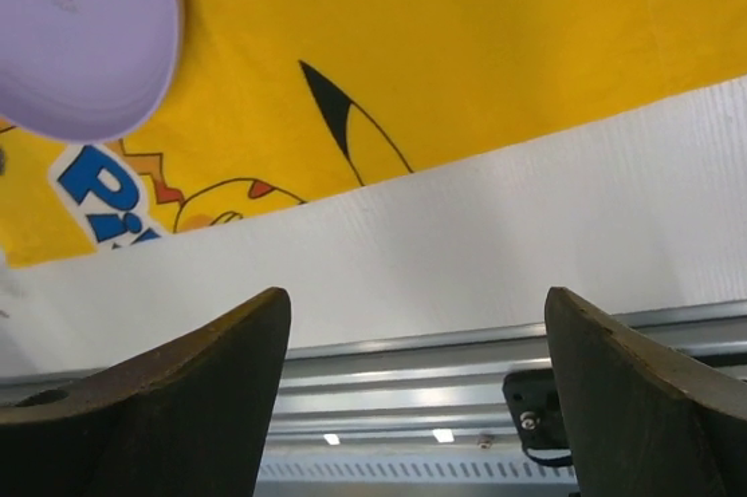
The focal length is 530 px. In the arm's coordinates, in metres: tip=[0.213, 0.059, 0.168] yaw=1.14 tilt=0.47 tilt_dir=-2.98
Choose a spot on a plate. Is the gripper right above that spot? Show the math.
Plate: pixel (90, 0)
Going straight down, the gripper lands at: (498, 128)
Offset right in the image ≈ -0.240 m
Offset up in the image ≈ 0.059 m
Image right, in the arm's axes = (cos(yaw), sin(yaw)) = (cos(1.14), sin(1.14)) = (0.418, 0.909)
Image up, in the arm's axes = (-sin(yaw), cos(yaw)) = (-0.909, 0.418)
Move = offset right × image right + offset up × image up = -0.240 × (0.418, 0.909) + 0.059 × (-0.909, 0.418) = (-0.154, -0.193) m
New position = tip + move = (0.213, 0.059) + (-0.154, -0.193) = (0.059, -0.134) m
Length of the move = √((-0.154)² + (-0.193)²) = 0.247 m
Lined up (within 0.02 m)? 0.247 ≥ 0.02, so no
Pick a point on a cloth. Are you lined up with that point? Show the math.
Cloth: pixel (377, 38)
Going straight down, the gripper lands at: (498, 128)
Offset right in the image ≈ -0.067 m
Offset up in the image ≈ 0.044 m
Image right, in the arm's axes = (cos(yaw), sin(yaw)) = (cos(1.14), sin(1.14)) = (0.418, 0.909)
Image up, in the arm's axes = (-sin(yaw), cos(yaw)) = (-0.909, 0.418)
Move = offset right × image right + offset up × image up = -0.067 × (0.418, 0.909) + 0.044 × (-0.909, 0.418) = (-0.068, -0.043) m
New position = tip + move = (0.213, 0.059) + (-0.068, -0.043) = (0.145, 0.016) m
Length of the move = √((-0.068)² + (-0.043)²) = 0.080 m
Lined up (within 0.02 m)? 0.080 ≥ 0.02, so no
